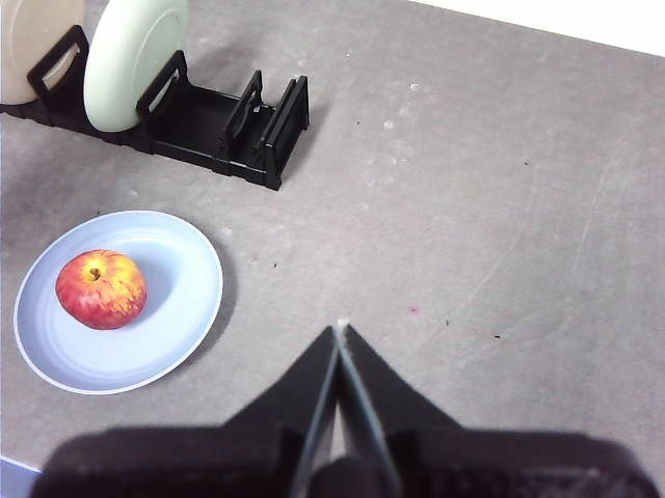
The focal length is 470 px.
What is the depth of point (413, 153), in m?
0.615
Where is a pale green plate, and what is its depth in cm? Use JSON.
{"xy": [130, 53], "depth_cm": 46.7}
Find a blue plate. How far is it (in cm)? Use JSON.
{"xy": [177, 291], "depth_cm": 50.2}
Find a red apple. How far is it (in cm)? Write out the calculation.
Position in the image: (99, 289)
Endpoints: (79, 255), (125, 324)
Apparent size = sqrt((125 - 79)^2 + (324 - 255)^2) = 83 px
True size: about 7.6 cm
Distance = focal length * true size / apparent size = 470 * 7.6 / 83 = 43.0 cm
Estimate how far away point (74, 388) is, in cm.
42.4
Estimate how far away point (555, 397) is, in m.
0.466
